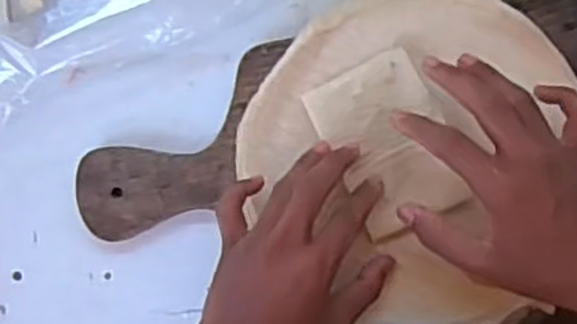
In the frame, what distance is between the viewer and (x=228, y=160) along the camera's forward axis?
55.2cm

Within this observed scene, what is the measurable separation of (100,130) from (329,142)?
6.37 inches

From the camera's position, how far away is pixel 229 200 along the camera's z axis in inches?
20.11

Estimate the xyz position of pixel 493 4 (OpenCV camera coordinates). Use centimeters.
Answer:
(12.3, -9.6, 51.6)

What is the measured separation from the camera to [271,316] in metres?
0.47

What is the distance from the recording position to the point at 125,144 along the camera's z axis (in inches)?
22.49

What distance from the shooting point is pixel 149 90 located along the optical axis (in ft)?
1.85

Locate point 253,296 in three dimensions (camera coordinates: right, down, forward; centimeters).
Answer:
(-2.0, 7.6, 47.7)

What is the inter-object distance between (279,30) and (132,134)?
0.408 feet

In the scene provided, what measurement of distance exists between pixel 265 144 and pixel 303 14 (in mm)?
90

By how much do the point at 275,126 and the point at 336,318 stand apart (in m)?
0.13

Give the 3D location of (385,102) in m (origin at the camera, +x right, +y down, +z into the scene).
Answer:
(0.060, -0.038, 0.527)

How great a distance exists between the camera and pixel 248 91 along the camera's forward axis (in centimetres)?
54.7

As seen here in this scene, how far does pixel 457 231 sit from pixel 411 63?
0.356 ft

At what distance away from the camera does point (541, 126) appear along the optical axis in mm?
477

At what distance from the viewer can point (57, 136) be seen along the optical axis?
571 millimetres

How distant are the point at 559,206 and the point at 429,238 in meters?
0.07

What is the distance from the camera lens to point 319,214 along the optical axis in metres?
0.49
